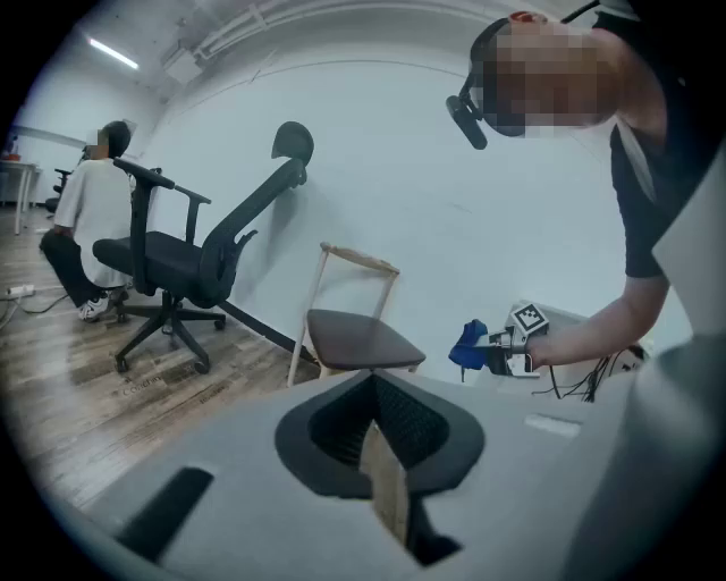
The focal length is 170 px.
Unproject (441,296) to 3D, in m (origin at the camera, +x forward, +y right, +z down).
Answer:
(0.801, 0.365, 0.036)

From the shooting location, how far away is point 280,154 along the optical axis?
0.629m

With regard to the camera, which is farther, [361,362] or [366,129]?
[366,129]

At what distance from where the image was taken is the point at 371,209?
0.817 meters

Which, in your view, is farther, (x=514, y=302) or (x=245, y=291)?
(x=245, y=291)

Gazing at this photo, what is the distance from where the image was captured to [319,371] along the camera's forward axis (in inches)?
35.32

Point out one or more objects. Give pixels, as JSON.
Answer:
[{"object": "black office chair", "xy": [192, 262]}, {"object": "seated person", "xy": [91, 216]}]

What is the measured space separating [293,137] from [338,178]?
0.328 m

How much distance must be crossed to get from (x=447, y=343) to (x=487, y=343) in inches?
20.18

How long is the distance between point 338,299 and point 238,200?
96.7 centimetres

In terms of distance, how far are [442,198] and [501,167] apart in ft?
1.410

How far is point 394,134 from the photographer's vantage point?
2.472ft

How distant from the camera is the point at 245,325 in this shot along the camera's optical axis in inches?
39.54

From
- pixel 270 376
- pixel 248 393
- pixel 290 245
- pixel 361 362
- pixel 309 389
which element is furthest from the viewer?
pixel 290 245

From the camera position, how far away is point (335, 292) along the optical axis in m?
0.885

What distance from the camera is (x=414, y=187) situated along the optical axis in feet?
2.532

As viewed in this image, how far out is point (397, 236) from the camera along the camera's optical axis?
810 millimetres

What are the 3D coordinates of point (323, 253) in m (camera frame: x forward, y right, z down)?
(0.604, -0.158, -0.130)
